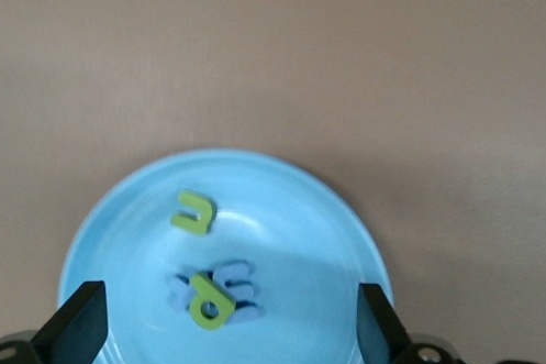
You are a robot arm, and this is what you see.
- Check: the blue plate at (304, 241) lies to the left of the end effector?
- nope
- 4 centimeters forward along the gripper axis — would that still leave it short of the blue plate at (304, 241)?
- yep
